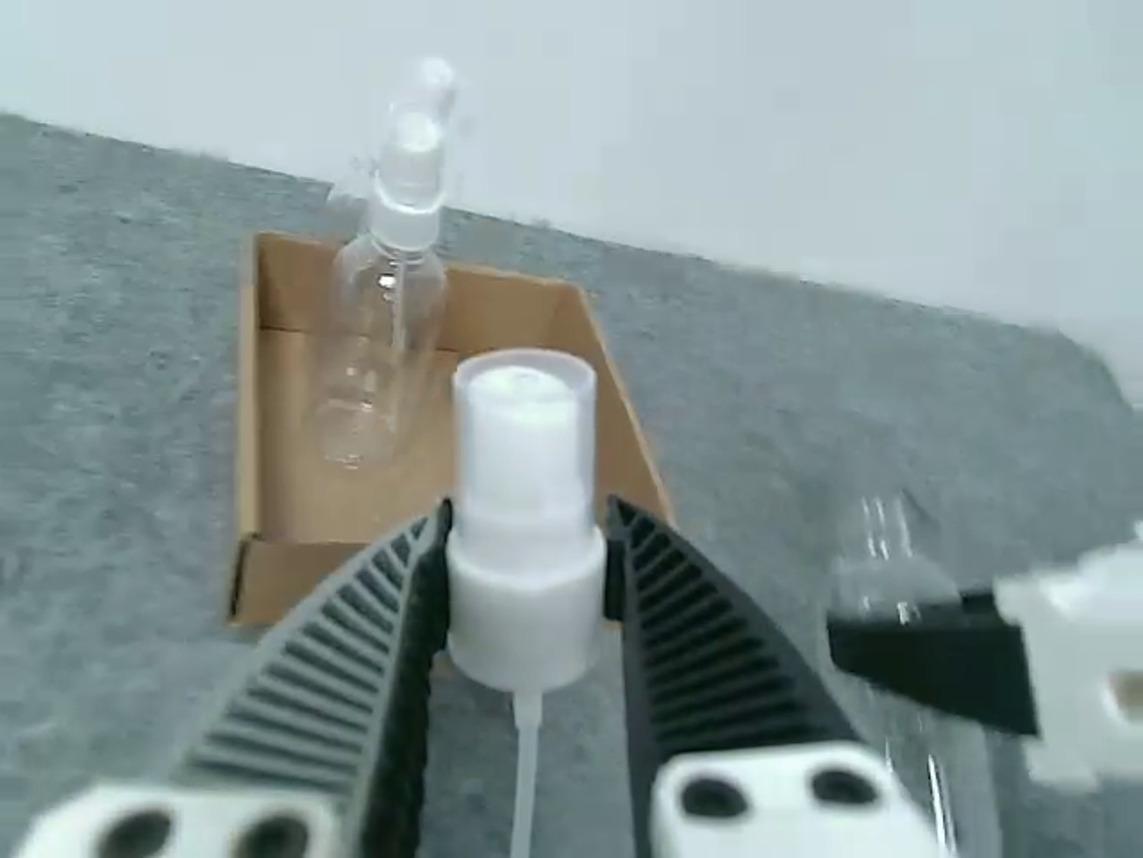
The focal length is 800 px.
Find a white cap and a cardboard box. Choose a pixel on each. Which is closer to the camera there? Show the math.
White cap: at (525, 540), depth ≈ 11.7 cm
Cardboard box: at (308, 510), depth ≈ 31.8 cm
Depths: 11.7 < 31.8
Closer to the camera: white cap
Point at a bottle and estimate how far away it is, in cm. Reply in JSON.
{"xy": [386, 290], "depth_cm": 28.6}
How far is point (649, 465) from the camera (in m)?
0.332
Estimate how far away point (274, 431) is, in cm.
34.0
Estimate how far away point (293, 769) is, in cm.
8.1
